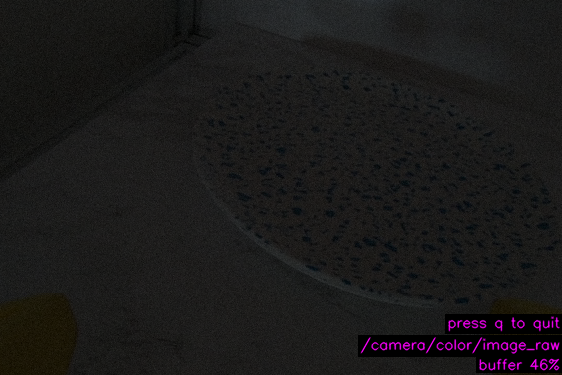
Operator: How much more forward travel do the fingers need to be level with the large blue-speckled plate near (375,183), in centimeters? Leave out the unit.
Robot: 17.3
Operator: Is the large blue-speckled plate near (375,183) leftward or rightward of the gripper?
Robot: right
